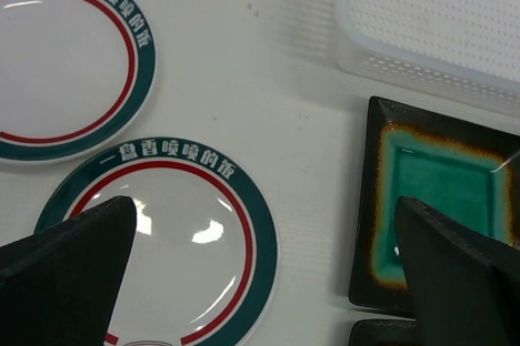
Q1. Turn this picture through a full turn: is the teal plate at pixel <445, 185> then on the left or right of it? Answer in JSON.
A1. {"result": "right"}

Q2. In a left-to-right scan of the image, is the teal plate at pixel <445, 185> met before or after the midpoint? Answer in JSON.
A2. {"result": "after"}

